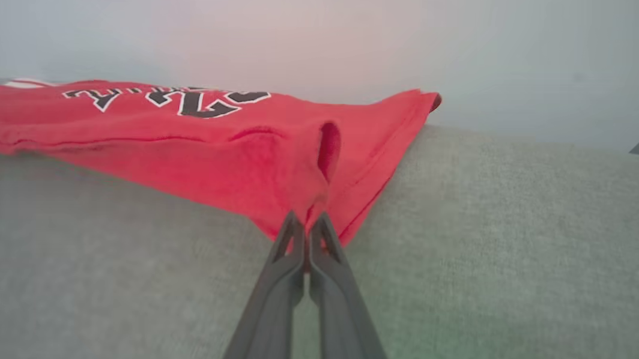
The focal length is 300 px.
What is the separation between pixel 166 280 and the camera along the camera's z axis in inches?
6.50

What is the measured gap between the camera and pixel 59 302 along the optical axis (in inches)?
6.32

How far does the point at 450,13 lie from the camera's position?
28.4cm

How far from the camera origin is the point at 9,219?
7.92 inches

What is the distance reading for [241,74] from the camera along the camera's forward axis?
40.3 cm

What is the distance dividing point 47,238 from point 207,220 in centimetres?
11.3

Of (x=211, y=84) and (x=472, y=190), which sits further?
(x=211, y=84)

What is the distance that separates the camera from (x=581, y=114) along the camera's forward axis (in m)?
0.345

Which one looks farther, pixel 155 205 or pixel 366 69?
pixel 366 69

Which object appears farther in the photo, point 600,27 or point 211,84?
point 211,84

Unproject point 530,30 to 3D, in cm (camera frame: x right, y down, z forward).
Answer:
(20.1, -14.2, 28.1)

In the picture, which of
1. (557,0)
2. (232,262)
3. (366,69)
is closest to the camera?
(232,262)

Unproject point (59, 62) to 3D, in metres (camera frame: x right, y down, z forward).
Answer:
(-0.451, -0.203, 0.469)

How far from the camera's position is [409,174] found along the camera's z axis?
0.203 meters

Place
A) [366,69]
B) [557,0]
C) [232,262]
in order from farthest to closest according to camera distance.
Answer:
[366,69] → [557,0] → [232,262]

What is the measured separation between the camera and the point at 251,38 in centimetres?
35.4

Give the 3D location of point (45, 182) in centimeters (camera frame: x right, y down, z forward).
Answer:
(-21.9, 0.3, 22.0)

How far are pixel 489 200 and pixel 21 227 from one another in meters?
0.317

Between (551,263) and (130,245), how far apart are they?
24.2 centimetres

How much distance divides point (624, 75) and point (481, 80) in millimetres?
132

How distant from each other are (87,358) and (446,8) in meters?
0.375

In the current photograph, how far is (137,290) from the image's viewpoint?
16.2 centimetres

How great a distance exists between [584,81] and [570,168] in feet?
0.598
